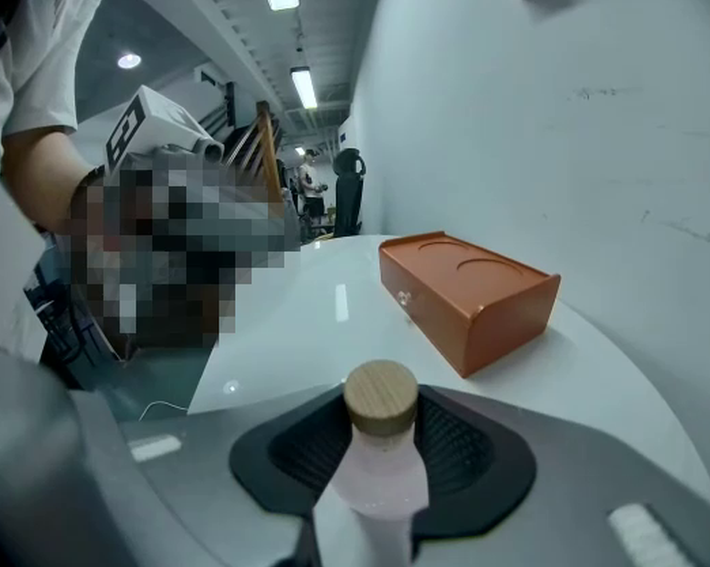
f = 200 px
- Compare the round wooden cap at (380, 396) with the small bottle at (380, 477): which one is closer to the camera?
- The round wooden cap.
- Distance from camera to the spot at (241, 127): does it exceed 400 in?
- No.
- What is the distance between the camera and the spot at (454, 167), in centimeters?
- About 50.7 cm.
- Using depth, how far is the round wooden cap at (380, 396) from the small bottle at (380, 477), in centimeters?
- About 9.9 cm.
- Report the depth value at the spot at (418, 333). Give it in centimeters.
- About 25.3 cm.
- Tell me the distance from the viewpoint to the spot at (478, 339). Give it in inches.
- About 6.4 in.
